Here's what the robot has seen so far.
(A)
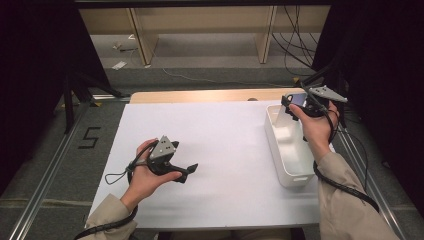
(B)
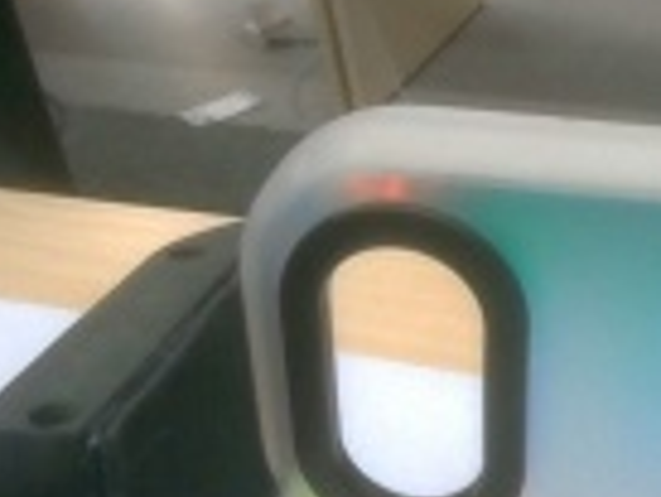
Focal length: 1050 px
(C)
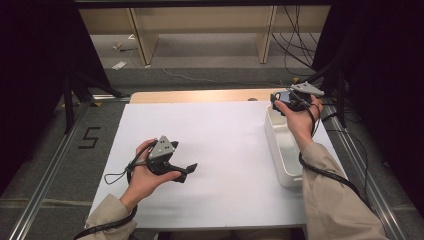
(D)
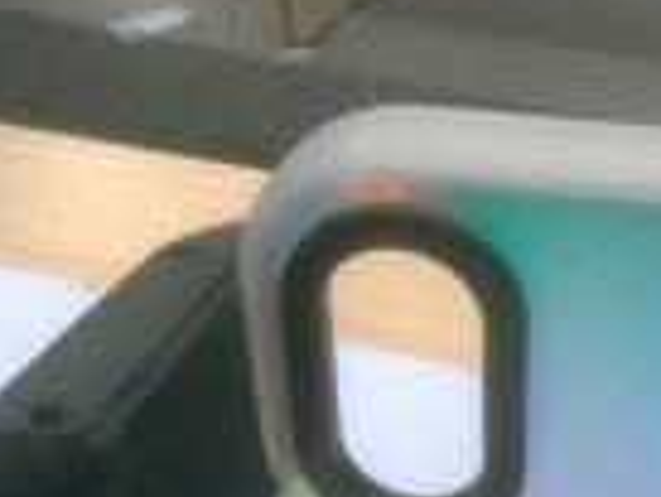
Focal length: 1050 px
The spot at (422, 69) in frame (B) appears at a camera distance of two thousand forty-two millimetres.
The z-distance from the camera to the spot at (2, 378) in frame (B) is four hundred twenty-six millimetres.
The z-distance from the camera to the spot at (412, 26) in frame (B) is one thousand nine hundred fifty-eight millimetres.
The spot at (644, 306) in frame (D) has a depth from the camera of seventy millimetres.
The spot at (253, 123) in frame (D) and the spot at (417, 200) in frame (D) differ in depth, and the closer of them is the spot at (417, 200) in frame (D).
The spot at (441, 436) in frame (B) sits three hundred fifty millimetres from the camera.
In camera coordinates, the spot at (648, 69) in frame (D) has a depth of one thousand six hundred eighty-two millimetres.
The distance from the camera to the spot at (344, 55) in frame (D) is one thousand eight hundred eight millimetres.
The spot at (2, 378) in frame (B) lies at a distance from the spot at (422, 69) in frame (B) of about one thousand six hundred eighty-nine millimetres.
